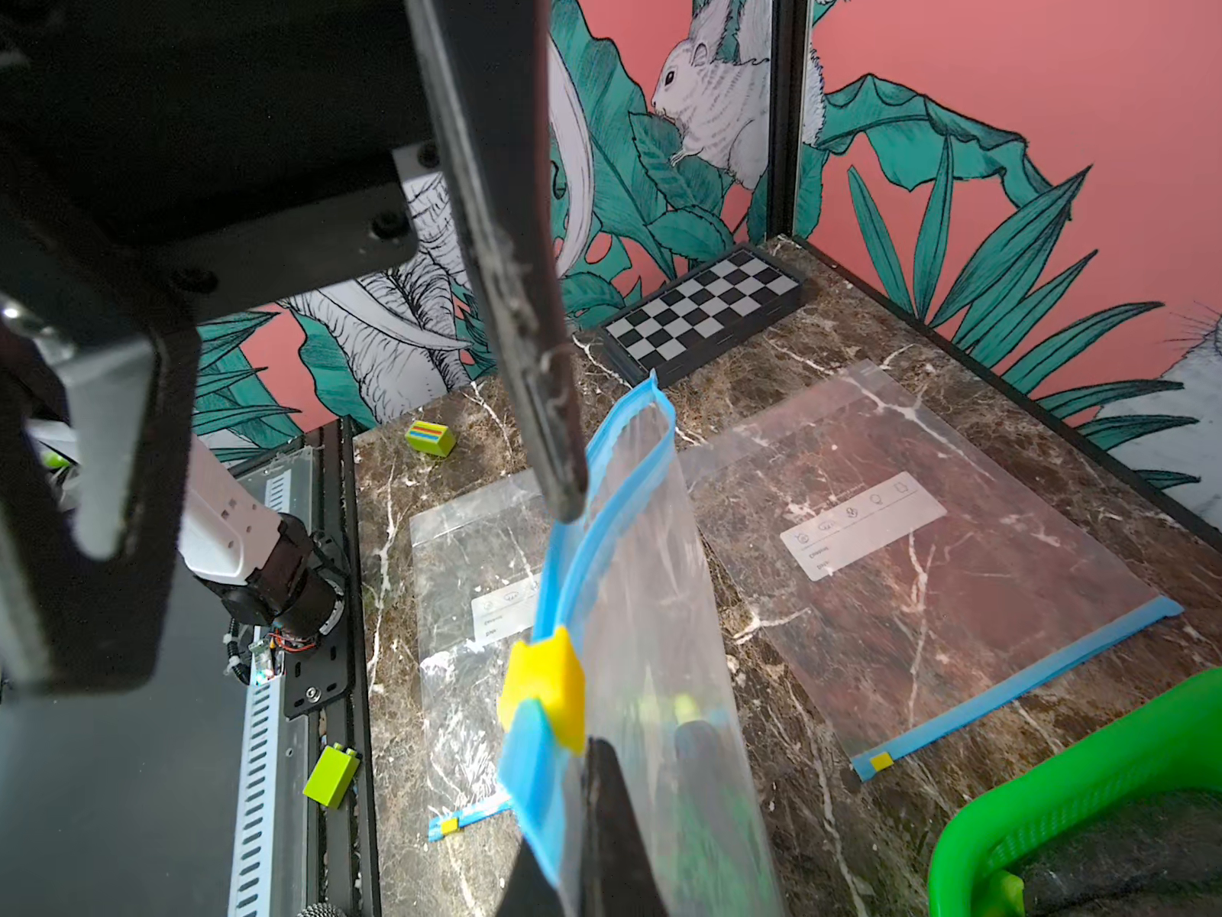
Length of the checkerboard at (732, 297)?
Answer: 248 millimetres
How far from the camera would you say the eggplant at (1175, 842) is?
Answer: 288 millimetres
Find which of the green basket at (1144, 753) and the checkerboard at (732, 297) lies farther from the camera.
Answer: the checkerboard
